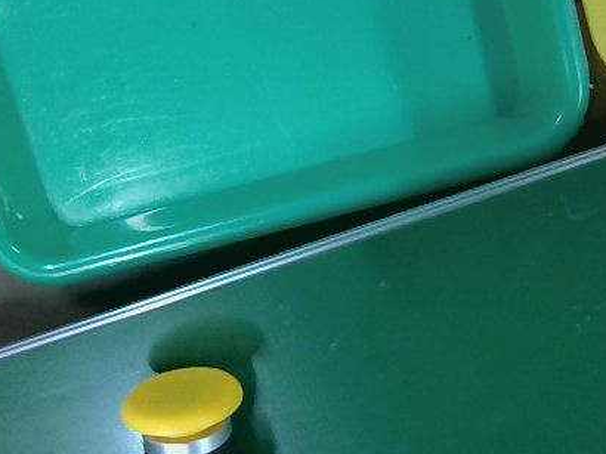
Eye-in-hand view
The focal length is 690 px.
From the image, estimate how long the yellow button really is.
I make the yellow button about 1.5 inches.

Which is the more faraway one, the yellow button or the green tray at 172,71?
The green tray is further away.

